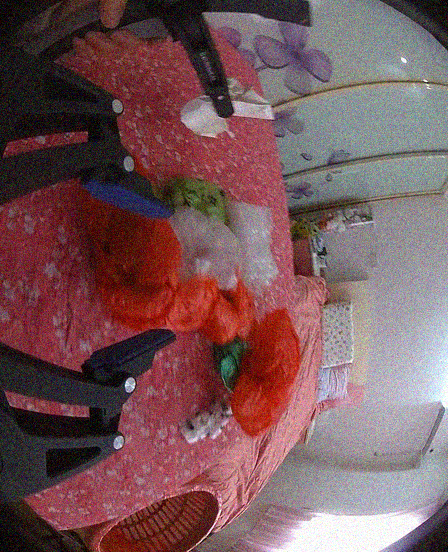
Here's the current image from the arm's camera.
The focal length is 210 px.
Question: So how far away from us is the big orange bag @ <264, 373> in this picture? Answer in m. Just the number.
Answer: 0.229

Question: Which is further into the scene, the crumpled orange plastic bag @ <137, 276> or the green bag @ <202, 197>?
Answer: green bag

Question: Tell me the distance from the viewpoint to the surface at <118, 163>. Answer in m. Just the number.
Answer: 0.064

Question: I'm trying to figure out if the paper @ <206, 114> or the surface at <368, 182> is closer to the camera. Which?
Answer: paper @ <206, 114>

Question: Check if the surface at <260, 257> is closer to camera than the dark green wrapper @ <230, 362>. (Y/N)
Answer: N.

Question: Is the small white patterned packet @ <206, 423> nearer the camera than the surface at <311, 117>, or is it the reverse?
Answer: small white patterned packet @ <206, 423>

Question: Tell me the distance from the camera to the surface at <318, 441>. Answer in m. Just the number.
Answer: 2.006

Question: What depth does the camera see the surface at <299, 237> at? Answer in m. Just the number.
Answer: 2.221

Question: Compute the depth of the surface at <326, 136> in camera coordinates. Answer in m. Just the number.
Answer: 1.070

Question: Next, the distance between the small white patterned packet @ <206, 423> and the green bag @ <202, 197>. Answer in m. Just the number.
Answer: 0.257

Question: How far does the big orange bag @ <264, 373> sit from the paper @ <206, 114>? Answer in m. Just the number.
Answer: 0.293

